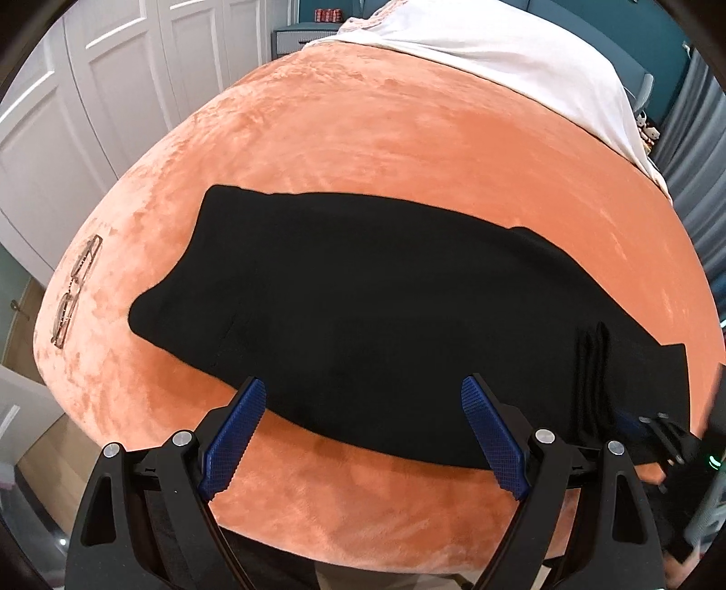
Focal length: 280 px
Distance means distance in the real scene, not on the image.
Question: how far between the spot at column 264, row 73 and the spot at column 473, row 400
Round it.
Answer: Approx. 70 centimetres

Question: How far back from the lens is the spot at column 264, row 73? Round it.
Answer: Approx. 44 centimetres

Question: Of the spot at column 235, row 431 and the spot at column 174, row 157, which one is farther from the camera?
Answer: The spot at column 174, row 157

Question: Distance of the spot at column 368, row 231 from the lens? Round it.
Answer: Approx. 23 centimetres

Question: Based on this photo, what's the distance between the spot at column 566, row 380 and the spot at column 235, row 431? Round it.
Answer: Approx. 25 centimetres

